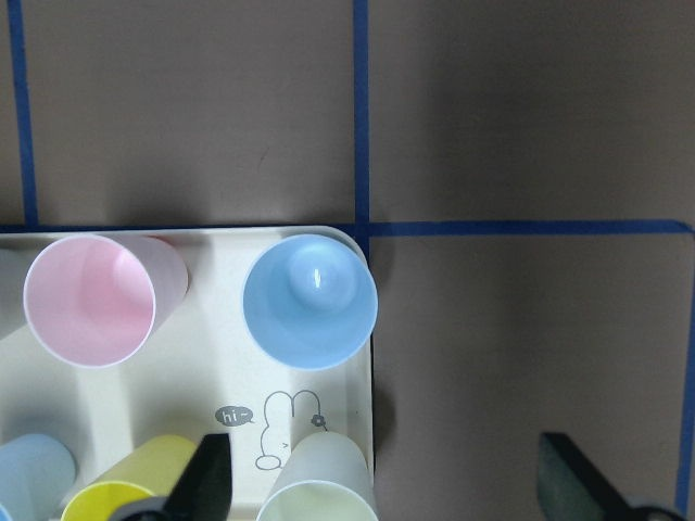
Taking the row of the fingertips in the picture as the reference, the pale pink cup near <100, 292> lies above it.
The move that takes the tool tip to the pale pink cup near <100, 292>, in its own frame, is 18.2 centimetres left, 1.7 centimetres up and 18.0 centimetres forward.
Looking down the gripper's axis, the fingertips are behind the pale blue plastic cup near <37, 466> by 17.7 centimetres.
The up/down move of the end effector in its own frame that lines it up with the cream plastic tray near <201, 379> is 5.5 centimetres down.
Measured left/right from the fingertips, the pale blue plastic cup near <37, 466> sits 23.2 centimetres left.
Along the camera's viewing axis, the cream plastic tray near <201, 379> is 37.8 centimetres out.
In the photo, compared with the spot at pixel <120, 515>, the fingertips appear higher.
